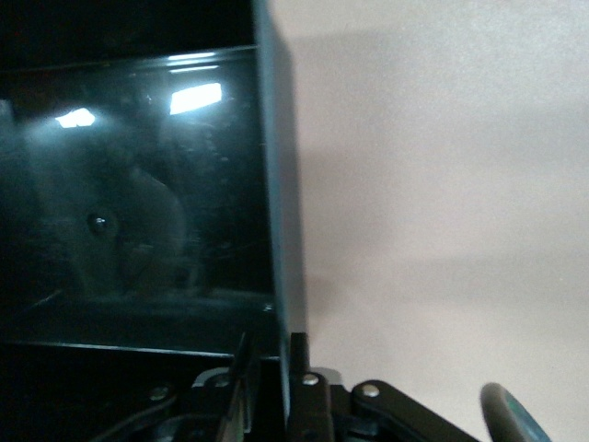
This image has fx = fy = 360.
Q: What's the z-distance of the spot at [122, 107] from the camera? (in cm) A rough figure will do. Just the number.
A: 21
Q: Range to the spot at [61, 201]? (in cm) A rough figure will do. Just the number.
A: 23
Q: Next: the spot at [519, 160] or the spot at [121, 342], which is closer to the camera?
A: spot at [519, 160]
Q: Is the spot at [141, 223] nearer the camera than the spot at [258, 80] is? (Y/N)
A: N
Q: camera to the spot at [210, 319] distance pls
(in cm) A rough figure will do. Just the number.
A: 24
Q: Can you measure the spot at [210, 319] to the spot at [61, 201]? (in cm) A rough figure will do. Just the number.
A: 13
